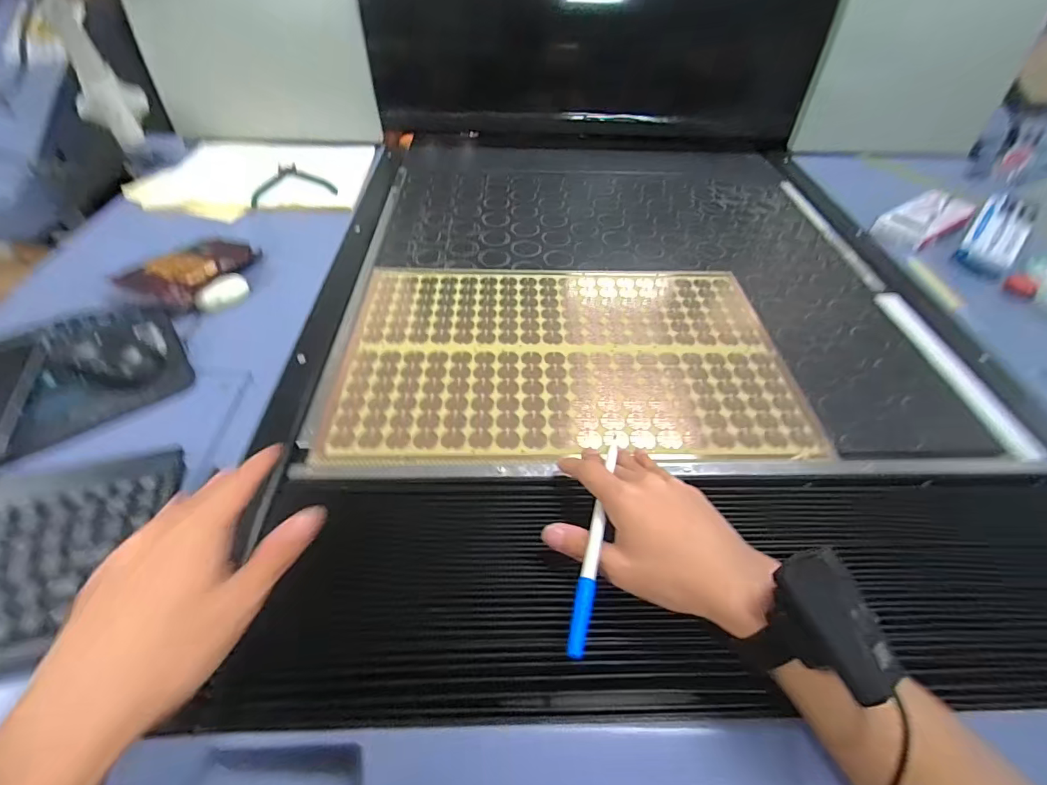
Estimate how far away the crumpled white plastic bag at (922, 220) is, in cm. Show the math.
Opposite edges: (869, 231), (976, 206)
Real size ≈ 16.7 cm
Size in pixels = √((976 − 869)² + (231 − 206)²) = 110 px
Focal length ≈ 470 px
Distance from the camera = focal length × real size ÷ size in pixels = 470 × 16.7 ÷ 110 = 71.4 cm
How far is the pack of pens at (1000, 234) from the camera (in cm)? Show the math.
Opposite edges: (1016, 195), (976, 272)
Real size ≈ 12.8 cm
Size in pixels = √((1016 − 976)² + (272 − 195)²) = 87 px
Distance from the camera = focal length × real size ÷ size in pixels = 470 × 12.8 ÷ 87 = 69.1 cm
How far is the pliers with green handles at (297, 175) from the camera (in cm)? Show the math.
Opposite edges: (250, 202), (337, 187)
Real size ≈ 14.5 cm
Size in pixels = √((337 − 250)² + (202 − 187)²) = 88 px
Distance from the camera = focal length × real size ÷ size in pixels = 470 × 14.5 ÷ 88 = 77.4 cm
